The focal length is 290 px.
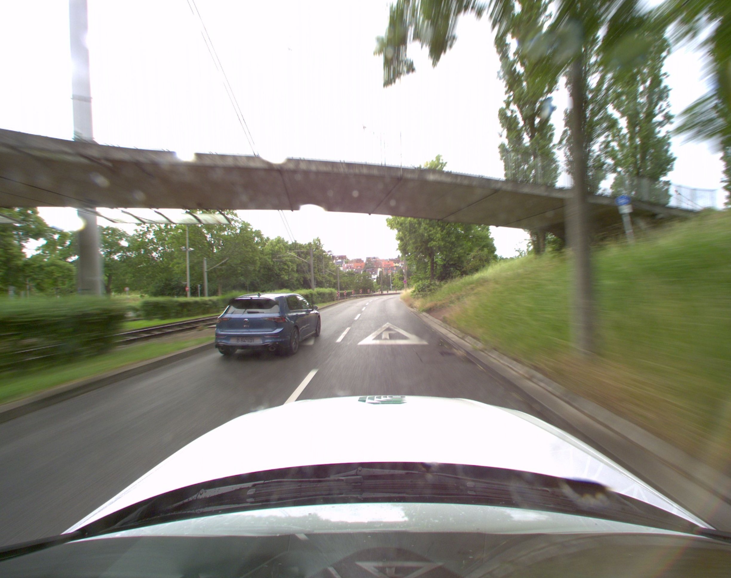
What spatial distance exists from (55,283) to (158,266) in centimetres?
2689

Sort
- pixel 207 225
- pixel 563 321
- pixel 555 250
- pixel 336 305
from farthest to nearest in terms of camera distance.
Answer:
1. pixel 336 305
2. pixel 555 250
3. pixel 207 225
4. pixel 563 321

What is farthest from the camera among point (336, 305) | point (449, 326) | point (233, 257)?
point (233, 257)

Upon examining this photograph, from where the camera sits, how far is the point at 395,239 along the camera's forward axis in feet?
65.7

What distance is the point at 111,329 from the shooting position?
7.41 meters

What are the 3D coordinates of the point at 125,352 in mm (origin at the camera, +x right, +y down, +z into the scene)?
(-5978, 1571, 7535)

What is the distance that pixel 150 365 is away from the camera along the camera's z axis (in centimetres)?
590

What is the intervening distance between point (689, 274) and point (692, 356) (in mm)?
3299

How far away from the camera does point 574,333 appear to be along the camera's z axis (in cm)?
390

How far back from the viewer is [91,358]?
23.3ft

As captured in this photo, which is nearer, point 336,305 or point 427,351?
point 427,351

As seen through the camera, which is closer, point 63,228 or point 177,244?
point 63,228

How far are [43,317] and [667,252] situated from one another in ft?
41.0

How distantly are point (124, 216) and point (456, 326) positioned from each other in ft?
48.5

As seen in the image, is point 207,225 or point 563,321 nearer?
point 563,321

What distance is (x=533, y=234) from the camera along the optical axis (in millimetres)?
22496

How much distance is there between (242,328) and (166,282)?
203 feet

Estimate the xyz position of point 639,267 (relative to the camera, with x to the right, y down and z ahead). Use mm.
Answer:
(5543, -433, 5603)

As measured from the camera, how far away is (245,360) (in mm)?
5696

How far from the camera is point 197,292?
58749mm

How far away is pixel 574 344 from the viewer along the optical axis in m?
3.65

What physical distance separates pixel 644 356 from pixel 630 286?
261 centimetres

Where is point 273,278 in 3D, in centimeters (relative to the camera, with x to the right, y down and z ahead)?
(-1788, -205, 5770)
